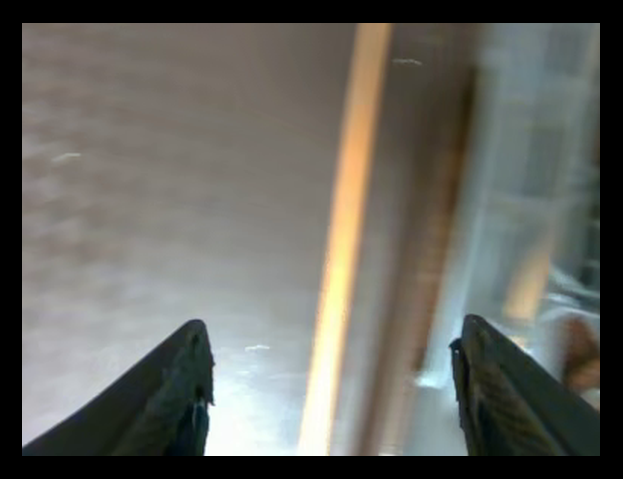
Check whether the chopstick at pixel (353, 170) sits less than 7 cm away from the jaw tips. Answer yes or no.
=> no
